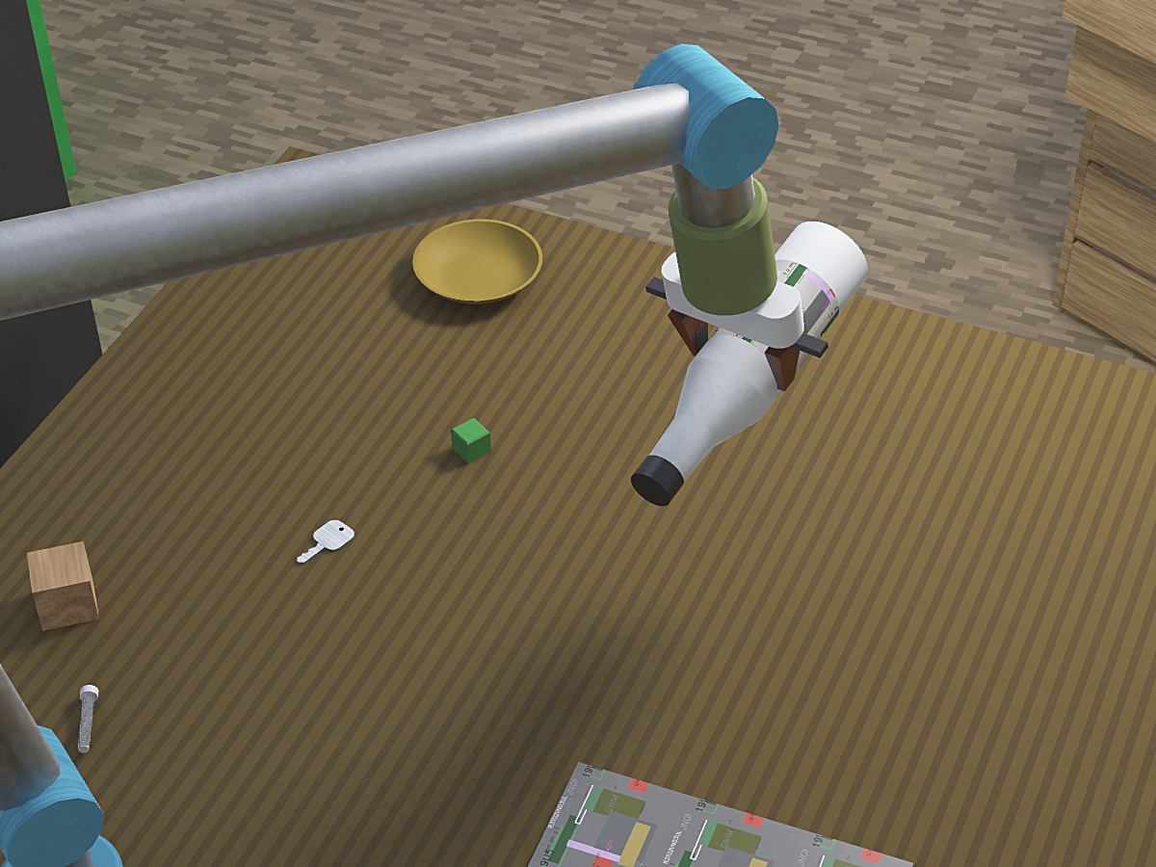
**Tell me the distance from the viewpoint to the bottle located at [741, 363].**
The camera depth at the bottle located at [741, 363] is 1.42m.

**How far is the key located at [328, 539] from point [195, 195]?**
The 3D distance between the key located at [328, 539] and point [195, 195] comes to 0.55m.

**distance from camera to the key located at [328, 539]?**
As far as I can tell, the key located at [328, 539] is 1.62m from the camera.

**How far is the bolt located at [86, 722] from me, looking through this camera?**
Seen from the camera, the bolt located at [86, 722] lies at a depth of 1.48m.

**At what distance from the camera does the cube located at [470, 440] appear?**
From where the picture was taken, the cube located at [470, 440] is about 1.66m away.

**Estimate depth: point [195, 195].**
Point [195, 195] appears at a camera distance of 1.10m.

**Could you estimate how far point [275, 865] is from the camera?**
In this image, the depth of point [275, 865] is roughly 1.41m.

